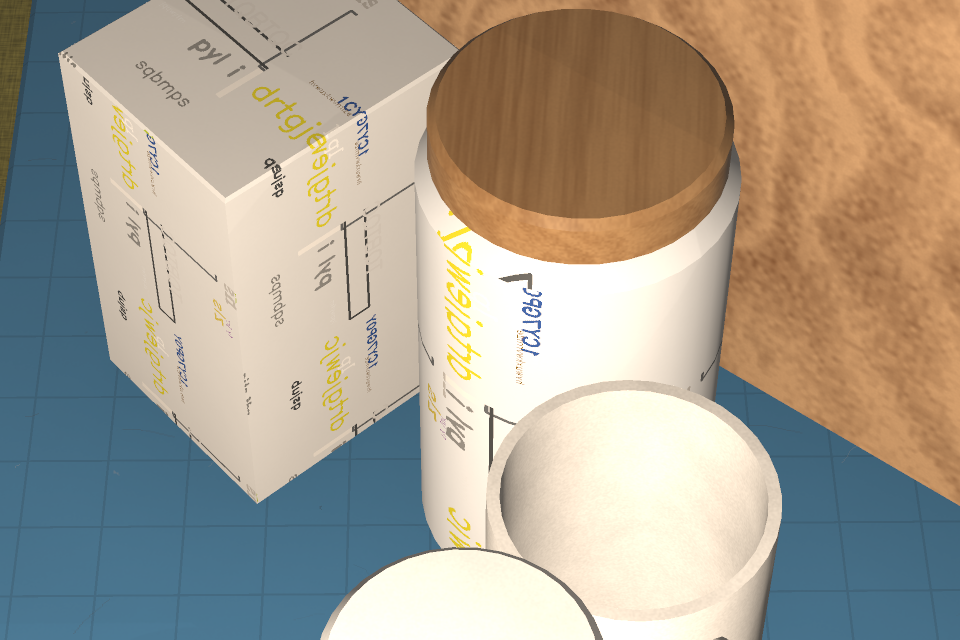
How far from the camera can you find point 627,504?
2.067 feet

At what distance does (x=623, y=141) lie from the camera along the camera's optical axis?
0.58m

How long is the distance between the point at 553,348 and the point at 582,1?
117mm

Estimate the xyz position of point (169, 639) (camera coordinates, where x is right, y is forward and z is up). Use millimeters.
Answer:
(-80, 673, -83)

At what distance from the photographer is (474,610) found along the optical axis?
53.8cm

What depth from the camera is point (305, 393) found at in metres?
0.68

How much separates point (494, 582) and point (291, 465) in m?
0.17

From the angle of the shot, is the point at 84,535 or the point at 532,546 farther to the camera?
the point at 84,535

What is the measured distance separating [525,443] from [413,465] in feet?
0.40

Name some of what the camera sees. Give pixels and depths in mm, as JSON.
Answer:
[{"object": "box", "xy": [257, 215], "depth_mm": 618}]

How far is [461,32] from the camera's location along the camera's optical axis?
0.71 metres

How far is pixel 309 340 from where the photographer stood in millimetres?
668

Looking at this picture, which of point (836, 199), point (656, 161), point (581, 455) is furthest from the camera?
point (836, 199)

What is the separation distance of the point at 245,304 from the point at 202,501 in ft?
0.28

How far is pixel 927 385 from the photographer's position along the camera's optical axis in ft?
2.22

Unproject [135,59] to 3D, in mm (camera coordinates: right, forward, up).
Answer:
(-84, 635, 64)

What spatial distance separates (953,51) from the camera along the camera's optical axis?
592 millimetres

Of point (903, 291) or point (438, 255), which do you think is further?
point (903, 291)
